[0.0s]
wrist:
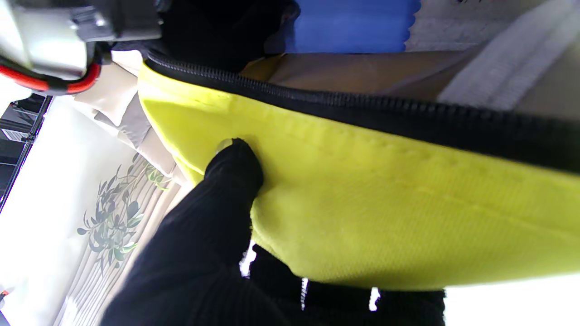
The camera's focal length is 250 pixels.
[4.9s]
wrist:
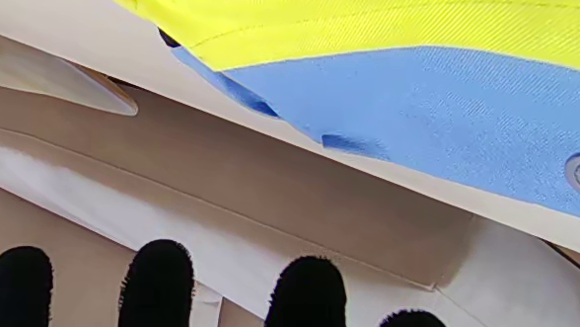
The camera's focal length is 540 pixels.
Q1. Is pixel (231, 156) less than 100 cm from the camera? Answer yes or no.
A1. Yes.

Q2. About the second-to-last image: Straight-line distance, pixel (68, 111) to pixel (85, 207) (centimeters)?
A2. Around 34.3 cm.

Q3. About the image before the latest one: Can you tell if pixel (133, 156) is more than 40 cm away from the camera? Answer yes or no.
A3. Yes.

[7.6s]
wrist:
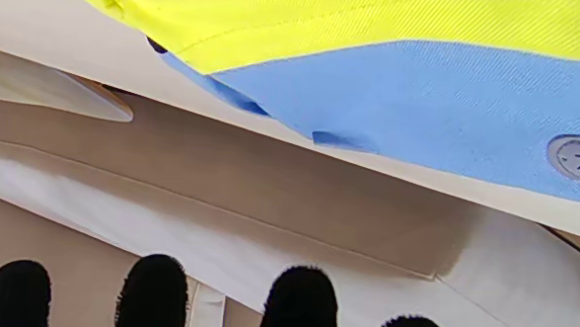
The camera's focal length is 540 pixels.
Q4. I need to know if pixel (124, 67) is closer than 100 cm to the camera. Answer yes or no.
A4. Yes.

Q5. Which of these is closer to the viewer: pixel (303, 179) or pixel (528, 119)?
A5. Pixel (528, 119).

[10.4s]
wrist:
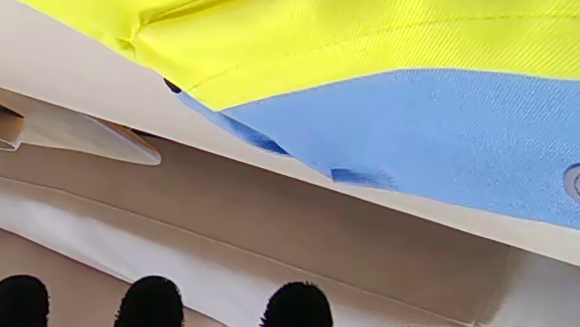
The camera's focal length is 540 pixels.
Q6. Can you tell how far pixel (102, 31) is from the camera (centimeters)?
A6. Around 27.2 cm.

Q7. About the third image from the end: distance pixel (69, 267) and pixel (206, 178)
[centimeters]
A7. Around 18.2 cm.

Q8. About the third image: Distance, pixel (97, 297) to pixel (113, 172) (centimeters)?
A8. Around 14.1 cm.

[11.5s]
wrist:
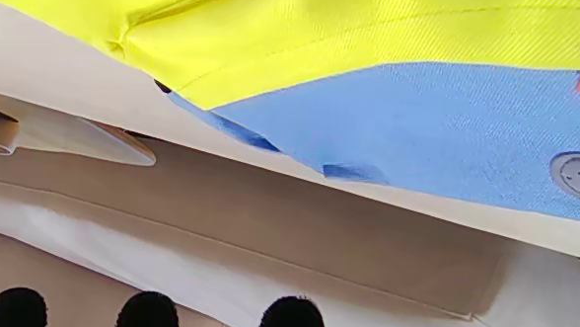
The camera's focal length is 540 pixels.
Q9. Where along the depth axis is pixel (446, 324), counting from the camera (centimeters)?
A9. Around 52.6 cm.

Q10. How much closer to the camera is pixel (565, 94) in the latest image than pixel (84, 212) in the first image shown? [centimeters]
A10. 55.5 cm.

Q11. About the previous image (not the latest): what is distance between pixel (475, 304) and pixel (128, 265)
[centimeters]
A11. Around 33.5 cm.

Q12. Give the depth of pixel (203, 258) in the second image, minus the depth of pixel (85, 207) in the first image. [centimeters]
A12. -22.7 cm.

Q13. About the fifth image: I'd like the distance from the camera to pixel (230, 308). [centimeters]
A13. Around 53.5 cm.

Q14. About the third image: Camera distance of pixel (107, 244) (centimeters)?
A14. Around 57.5 cm.

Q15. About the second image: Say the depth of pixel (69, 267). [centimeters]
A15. Around 55.3 cm.

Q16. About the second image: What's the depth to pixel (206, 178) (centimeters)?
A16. Around 56.2 cm.

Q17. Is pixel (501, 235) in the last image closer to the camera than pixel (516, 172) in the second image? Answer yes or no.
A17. No.

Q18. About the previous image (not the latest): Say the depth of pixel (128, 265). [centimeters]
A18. Around 57.4 cm.

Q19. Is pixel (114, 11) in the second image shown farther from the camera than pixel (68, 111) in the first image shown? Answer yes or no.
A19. No.

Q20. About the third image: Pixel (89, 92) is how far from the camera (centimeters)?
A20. Around 60.7 cm.

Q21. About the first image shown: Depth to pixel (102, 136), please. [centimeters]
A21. Around 79.3 cm.

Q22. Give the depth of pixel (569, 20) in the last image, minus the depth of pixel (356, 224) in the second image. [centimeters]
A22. -40.1 cm.

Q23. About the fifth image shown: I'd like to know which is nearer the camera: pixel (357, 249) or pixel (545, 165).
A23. Pixel (545, 165).

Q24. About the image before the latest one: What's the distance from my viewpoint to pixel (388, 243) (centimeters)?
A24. Around 55.4 cm.

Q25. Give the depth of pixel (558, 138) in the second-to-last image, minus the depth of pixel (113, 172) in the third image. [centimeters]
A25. -35.4 cm.

